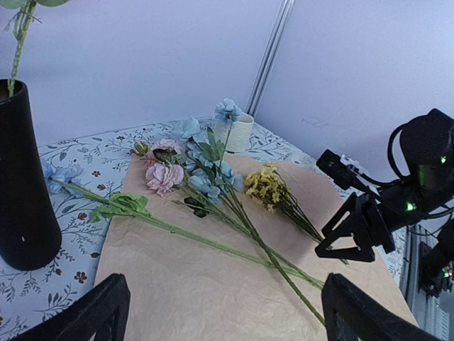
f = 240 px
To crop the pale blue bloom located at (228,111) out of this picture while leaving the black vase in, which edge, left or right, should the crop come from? right
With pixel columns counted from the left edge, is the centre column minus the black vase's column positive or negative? positive
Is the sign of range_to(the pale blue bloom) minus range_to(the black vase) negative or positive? positive
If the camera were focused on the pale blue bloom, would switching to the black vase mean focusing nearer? yes
